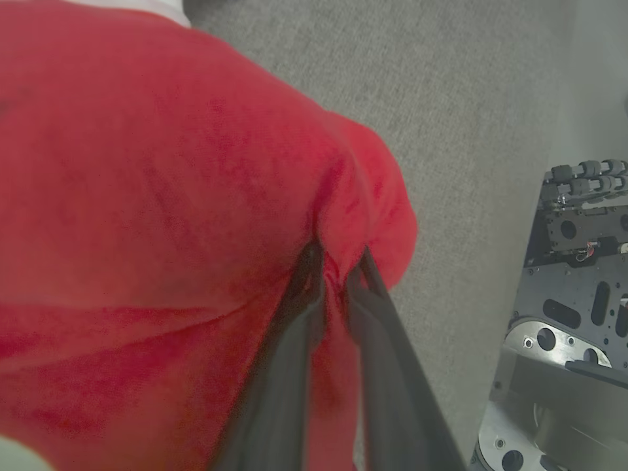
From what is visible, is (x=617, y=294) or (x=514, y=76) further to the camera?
(x=617, y=294)

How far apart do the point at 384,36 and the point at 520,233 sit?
0.129 meters

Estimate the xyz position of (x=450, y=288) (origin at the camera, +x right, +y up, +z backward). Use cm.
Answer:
(6.7, -2.6, -15.1)

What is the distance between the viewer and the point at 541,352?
406 mm

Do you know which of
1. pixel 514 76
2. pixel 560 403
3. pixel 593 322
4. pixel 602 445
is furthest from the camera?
pixel 593 322

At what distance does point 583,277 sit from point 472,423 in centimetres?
45.2

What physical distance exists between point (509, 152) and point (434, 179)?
54 millimetres

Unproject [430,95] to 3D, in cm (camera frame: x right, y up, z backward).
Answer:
(6.2, 7.4, -16.1)

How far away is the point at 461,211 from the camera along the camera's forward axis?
156 millimetres

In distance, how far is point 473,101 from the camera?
166 mm

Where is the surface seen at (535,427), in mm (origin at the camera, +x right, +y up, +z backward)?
(274, -241, -367)

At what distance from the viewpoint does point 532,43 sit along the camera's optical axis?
0.597ft

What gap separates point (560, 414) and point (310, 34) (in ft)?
1.330

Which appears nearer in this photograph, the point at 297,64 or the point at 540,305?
the point at 297,64

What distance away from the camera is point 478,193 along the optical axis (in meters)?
0.160

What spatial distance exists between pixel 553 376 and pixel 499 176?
299 mm

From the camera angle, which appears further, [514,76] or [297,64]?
[514,76]

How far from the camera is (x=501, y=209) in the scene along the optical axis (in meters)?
0.161

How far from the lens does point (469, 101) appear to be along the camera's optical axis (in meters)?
0.166

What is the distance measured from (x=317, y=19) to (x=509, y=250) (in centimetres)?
15.5

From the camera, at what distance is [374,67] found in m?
0.157

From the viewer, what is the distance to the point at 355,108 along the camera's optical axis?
151mm

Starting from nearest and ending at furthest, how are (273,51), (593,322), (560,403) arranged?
(273,51) < (560,403) < (593,322)
